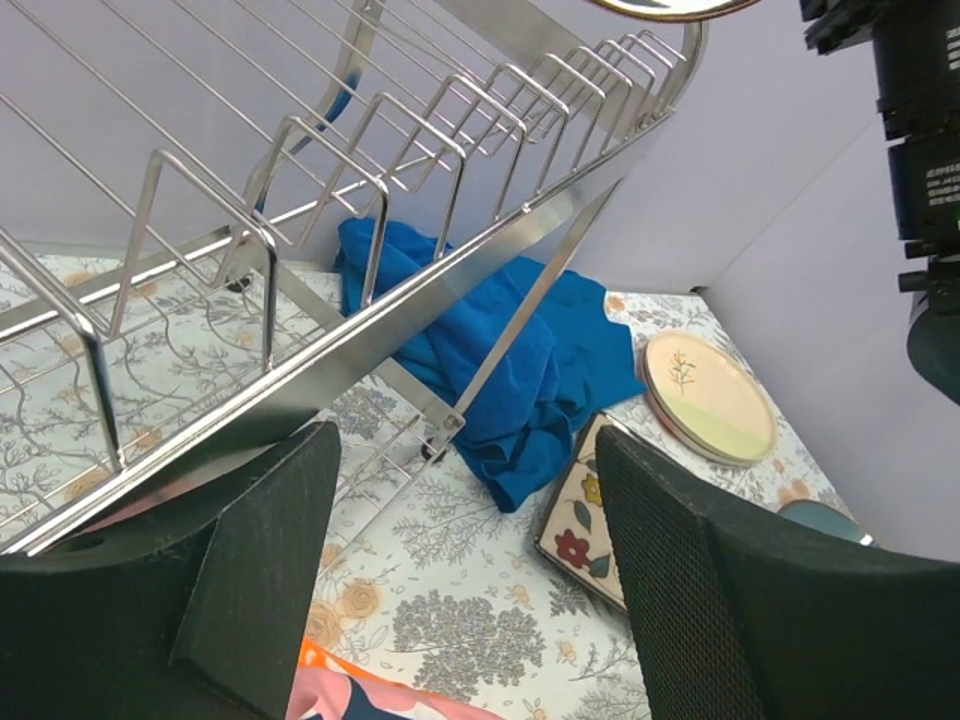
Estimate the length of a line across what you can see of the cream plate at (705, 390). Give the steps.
Actual span ≈ 20.5 cm
Edges: (656, 337), (763, 456)
Span in pixels = √((763 − 656)² + (456 − 337)²) = 160 px
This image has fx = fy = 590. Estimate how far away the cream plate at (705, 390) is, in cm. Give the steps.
Depth = focal length × actual span / span in pixels = 590 × 20.5 / 160 = 75.6 cm
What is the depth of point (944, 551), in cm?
72.9
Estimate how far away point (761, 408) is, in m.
0.810
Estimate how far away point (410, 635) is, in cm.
44.8
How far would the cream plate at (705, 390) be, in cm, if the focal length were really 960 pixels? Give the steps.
Depth = focal length × actual span / span in pixels = 960 × 20.5 / 160 = 123.0 cm
